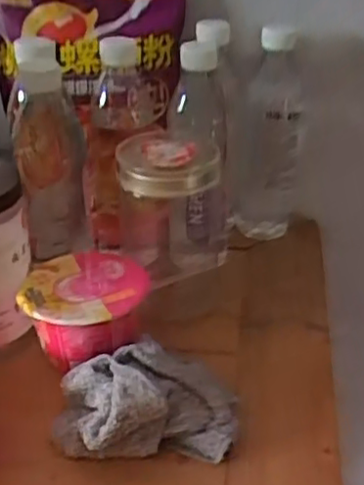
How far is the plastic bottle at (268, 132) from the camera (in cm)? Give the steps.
Edges: (282, 24), (257, 239)
Physical size ≈ 22.7 cm
Size in pixels = √((282 - 257)² + (239 - 24)²) = 216 px
Focal length ≈ 670 px
Depth = focal length × physical size / size in pixels = 670 × 22.7 / 216 = 70.4 cm
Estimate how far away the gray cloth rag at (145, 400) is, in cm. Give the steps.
Edges: (54, 419), (238, 425)
Physical size ≈ 13.8 cm
Size in pixels = √((238 - 54)² + (425 - 419)²) = 184 px
Depth = focal length × physical size / size in pixels = 670 × 13.8 / 184 = 50.2 cm
